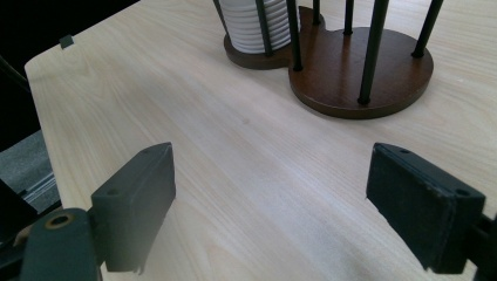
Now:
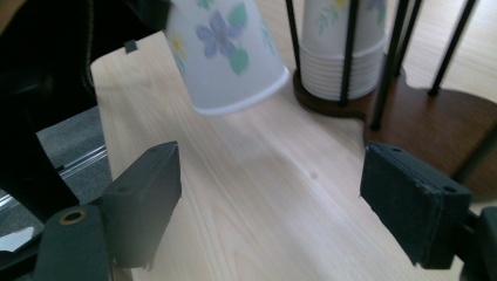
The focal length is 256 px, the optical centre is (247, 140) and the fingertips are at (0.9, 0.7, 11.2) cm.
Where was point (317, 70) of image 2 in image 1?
[237, 24]
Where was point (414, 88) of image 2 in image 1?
[331, 31]
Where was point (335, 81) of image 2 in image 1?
[256, 32]
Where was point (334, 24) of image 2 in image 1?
out of view
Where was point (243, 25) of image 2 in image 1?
out of view
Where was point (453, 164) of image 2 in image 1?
[367, 91]
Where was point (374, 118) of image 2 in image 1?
[294, 60]
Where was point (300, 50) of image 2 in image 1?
[222, 10]
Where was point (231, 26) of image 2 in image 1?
out of view
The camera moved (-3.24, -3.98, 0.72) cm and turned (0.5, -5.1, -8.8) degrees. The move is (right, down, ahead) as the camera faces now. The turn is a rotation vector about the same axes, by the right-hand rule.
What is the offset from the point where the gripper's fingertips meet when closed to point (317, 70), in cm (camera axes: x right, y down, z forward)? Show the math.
Match in image 1: (237, 24)
Lens distortion: small
Corrected for the turn = (237, 24) rotated by (-0.5, 5.1, 8.8) degrees = (277, 28)
Disparity in y = 28 - 70 = -42 px
Pixels from centre = 28 - 140 = -112 px
Depth = (focal length × move down - pixels from centre × move ahead) / disparity = (256 × (-3.98) - (-112) × 0.72) / (-42) = (-1018.88 - (-80.64)) / (-42) = -938.24 / (-42) = 22.3 cm
Right of the camera = (x - centre x) × depth / focal length = (317 - 247) × 22.3 / 256 = 6.1 cm
Down from the camera = (y - centre y) × depth / focal length = (70 - 140) × 22.3 / 256 = -6.1 cm
From the fingertips = (right, down, depth) - fingertips = (6.1, -6.1, 22.3) - (0.9, 0.7, 11.2) = (5.2, -6.8, 11.1) cm
Is that point where the fingertips would close? no
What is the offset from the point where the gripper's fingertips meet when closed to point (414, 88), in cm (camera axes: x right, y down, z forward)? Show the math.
Match in image 1: (331, 31)
Lens distortion: small
Corrected for the turn = (331, 31) rotated by (-0.5, 5.1, 8.8) degrees = (373, 46)
Disparity in y = 46 - 88 = -42 px
Pixels from centre = 46 - 140 = -94 px
Depth = (focal length × move down - pixels from centre × move ahead) / disparity = (256 × (-3.98) - (-94) × 0.72) / (-42) = (-1018.88 - (-67.68)) / (-42) = -951.2 / (-42) = 22.6 cm
Right of the camera = (x - centre x) × depth / focal length = (414 - 247) × 22.6 / 256 = 14.7 cm
Down from the camera = (y - centre y) × depth / focal length = (88 - 140) × 22.6 / 256 = -4.6 cm
From the fingertips = (right, down, depth) - fingertips = (14.7, -4.6, 22.6) - (0.9, 0.7, 11.2) = (13.8, -5.3, 11.4) cm
Is that point where the fingertips would close? no
